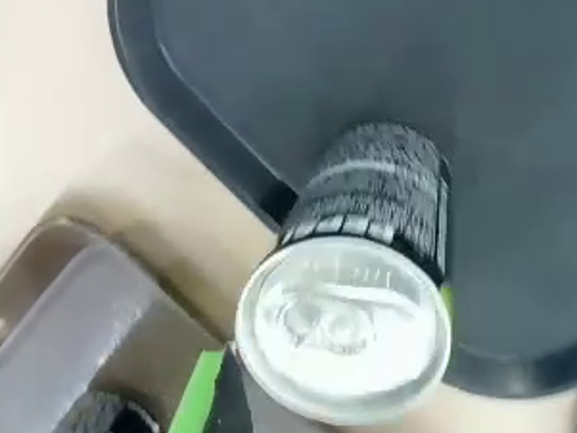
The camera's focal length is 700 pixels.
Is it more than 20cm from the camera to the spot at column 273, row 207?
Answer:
yes
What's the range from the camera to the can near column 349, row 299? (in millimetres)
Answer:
158mm
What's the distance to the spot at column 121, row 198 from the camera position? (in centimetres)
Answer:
29.8cm
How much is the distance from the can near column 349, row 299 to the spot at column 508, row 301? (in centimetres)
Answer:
14.2cm
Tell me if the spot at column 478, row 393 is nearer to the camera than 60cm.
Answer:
yes
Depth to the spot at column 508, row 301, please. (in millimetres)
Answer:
276mm
